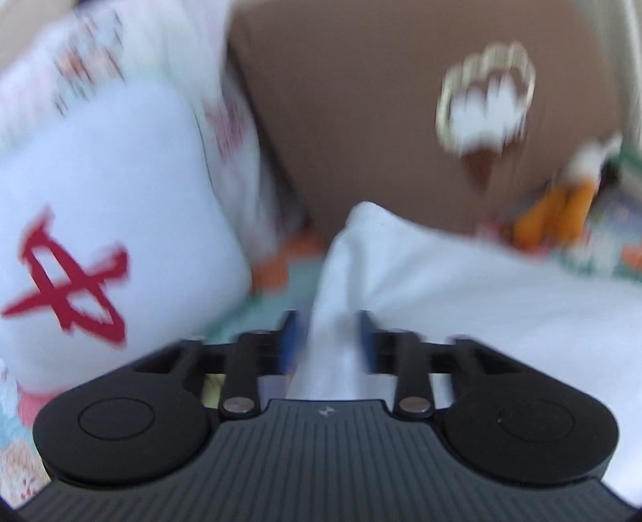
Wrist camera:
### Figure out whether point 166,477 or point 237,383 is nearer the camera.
Going with point 166,477.

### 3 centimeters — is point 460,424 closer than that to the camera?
no

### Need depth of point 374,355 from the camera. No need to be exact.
I'd estimate 10 centimeters.

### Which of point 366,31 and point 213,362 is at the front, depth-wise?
Point 213,362 is closer.

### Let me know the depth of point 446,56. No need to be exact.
It's about 24 centimeters away.

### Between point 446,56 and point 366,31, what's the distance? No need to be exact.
Roughly 9 centimeters in a straight line.

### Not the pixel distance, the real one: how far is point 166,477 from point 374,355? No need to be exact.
approx 8 centimeters

